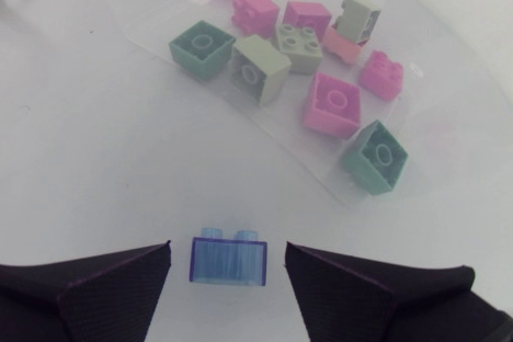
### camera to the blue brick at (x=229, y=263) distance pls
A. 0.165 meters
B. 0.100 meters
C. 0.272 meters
B

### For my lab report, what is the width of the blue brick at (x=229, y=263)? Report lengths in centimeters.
1.9 centimeters

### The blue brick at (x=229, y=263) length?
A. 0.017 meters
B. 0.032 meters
B

